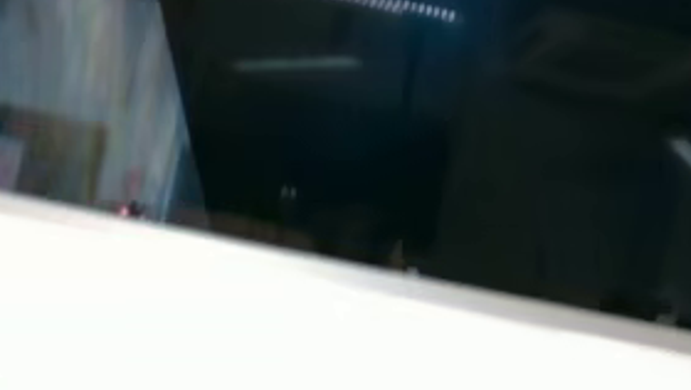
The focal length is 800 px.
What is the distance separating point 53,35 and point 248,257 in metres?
0.227

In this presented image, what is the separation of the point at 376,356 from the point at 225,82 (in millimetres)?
245

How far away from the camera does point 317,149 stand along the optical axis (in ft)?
2.076

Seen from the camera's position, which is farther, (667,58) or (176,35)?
(667,58)

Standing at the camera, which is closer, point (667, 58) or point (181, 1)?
point (181, 1)

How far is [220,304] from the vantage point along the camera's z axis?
24.35 inches

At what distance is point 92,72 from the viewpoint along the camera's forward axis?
61.2cm

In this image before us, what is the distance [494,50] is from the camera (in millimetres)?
656

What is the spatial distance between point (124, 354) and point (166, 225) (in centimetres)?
10.5

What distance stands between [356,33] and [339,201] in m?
0.132

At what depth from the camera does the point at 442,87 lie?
0.649m

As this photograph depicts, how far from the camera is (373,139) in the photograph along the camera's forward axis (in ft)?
2.097

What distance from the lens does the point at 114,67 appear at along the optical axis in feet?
2.017

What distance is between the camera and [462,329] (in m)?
0.644

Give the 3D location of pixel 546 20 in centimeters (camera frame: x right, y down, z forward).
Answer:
(15.9, -13.8, 66.3)

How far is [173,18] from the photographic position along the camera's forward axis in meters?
0.623

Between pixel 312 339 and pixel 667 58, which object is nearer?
pixel 312 339

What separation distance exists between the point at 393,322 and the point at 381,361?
0.108ft

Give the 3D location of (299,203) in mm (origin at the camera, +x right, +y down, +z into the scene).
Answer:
(-37, 7, 628)

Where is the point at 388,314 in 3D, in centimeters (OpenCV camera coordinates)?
(3.3, 9.5, 63.6)

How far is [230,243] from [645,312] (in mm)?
339
